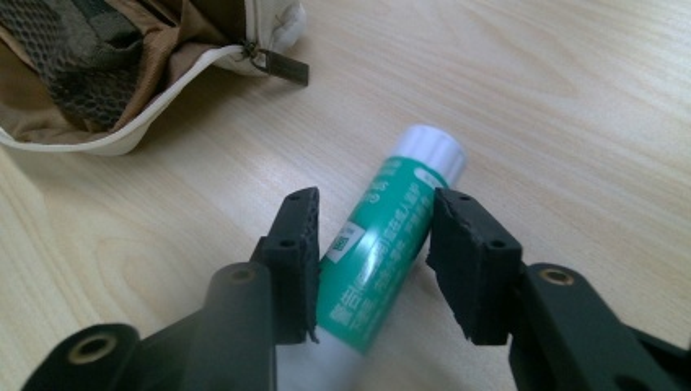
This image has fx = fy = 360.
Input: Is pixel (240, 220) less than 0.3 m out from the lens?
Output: Yes.
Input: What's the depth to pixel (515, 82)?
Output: About 0.157 m.
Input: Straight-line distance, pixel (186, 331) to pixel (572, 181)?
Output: About 0.139 m.
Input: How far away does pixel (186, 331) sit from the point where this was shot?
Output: About 0.062 m.
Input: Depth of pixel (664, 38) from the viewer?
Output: About 0.165 m.
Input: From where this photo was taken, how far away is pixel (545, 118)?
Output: About 0.148 m.
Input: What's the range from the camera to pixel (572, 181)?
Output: About 0.135 m.
